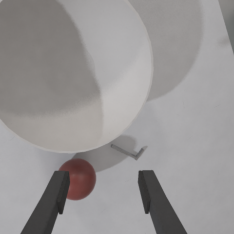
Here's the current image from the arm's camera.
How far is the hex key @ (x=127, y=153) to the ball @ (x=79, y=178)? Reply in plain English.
Taking depth into account, the hex key @ (x=127, y=153) and the ball @ (x=79, y=178) are 11.8 cm apart.
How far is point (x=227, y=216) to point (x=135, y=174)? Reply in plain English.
Taking depth into account, point (x=227, y=216) and point (x=135, y=174) are 41.0 cm apart.
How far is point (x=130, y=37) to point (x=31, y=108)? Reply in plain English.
Taking depth into account, point (x=130, y=37) and point (x=31, y=108) are 16.6 cm apart.
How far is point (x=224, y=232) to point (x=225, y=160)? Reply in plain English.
Taking depth into account, point (x=224, y=232) and point (x=225, y=160) are 30.7 cm apart.
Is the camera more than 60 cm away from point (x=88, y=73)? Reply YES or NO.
NO.
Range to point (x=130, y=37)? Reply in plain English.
The distance between the camera and point (x=130, y=37) comes out to 23.7 cm.
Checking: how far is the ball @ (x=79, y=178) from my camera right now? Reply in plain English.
From where the picture was taken, the ball @ (x=79, y=178) is about 26.9 cm away.
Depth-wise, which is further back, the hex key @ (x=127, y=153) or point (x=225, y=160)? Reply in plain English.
Measured from the camera, the farther of the hex key @ (x=127, y=153) and point (x=225, y=160) is point (x=225, y=160).
